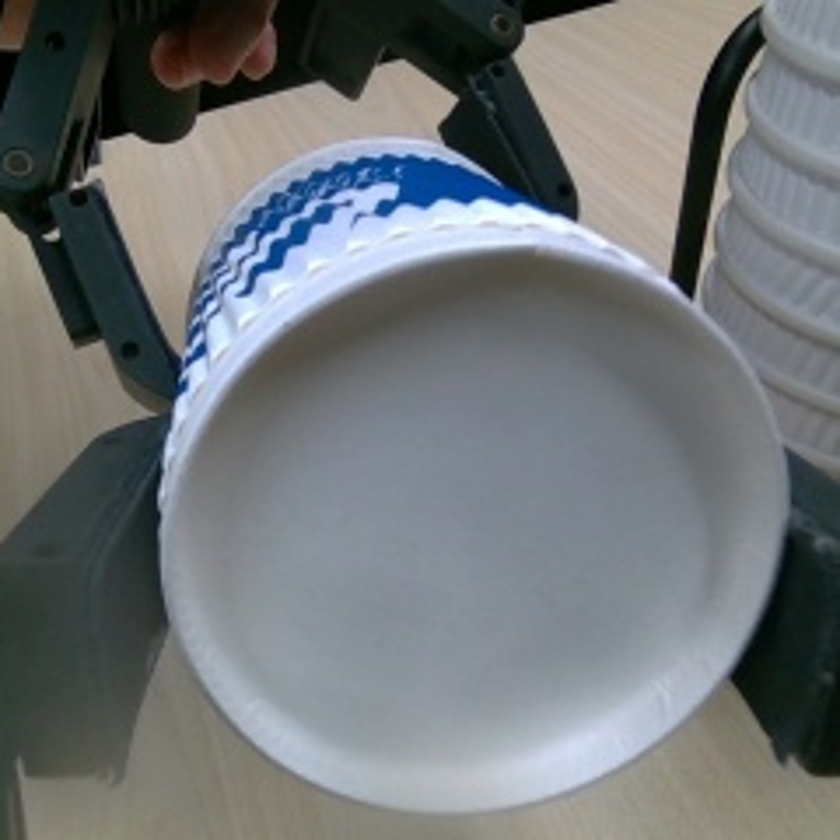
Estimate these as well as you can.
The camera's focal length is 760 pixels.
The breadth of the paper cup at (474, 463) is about 63 mm.
